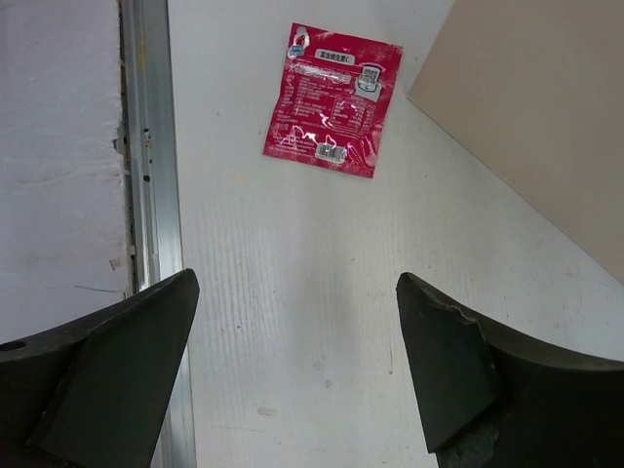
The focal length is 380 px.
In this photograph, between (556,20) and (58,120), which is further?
(58,120)

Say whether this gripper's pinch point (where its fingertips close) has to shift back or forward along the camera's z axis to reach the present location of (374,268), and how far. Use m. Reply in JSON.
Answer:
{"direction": "forward", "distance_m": 0.145}

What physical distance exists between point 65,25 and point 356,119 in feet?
0.85

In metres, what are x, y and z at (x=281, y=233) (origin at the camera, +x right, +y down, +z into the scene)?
(-0.024, -0.005, 0.300)

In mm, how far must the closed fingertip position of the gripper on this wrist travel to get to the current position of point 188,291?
41

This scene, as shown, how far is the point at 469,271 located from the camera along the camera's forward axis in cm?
29.1

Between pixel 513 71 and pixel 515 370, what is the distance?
18.8 cm

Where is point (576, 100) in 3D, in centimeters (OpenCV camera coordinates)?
(12.9, -6.8, 18.4)

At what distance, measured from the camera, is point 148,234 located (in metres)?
0.31

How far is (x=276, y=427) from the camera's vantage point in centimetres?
28.9

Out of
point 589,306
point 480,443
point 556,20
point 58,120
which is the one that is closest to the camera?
point 480,443

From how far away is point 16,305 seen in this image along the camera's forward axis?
30.2cm

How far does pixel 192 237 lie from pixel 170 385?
0.629 ft

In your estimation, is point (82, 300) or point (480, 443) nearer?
point (480, 443)

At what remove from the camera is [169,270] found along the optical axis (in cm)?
30.4

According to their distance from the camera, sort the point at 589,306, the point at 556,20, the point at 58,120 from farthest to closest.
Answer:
the point at 58,120, the point at 589,306, the point at 556,20

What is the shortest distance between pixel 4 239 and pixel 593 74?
406 mm

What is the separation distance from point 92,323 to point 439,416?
93 millimetres

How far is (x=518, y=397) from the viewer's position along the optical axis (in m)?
0.06

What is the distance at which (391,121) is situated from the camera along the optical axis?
303 mm

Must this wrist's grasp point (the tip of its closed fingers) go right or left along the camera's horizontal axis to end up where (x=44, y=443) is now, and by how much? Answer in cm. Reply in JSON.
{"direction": "left", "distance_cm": 4.2}

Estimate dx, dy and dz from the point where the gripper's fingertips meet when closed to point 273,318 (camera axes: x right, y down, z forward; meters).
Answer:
(-0.024, 0.044, 0.146)

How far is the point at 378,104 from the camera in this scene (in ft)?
0.98

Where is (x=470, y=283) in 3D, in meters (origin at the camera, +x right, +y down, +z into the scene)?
(0.121, 0.033, 0.291)

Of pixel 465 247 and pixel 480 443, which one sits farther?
pixel 465 247

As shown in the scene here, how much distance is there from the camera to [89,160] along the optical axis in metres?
0.31

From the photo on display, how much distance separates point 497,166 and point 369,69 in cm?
12.4
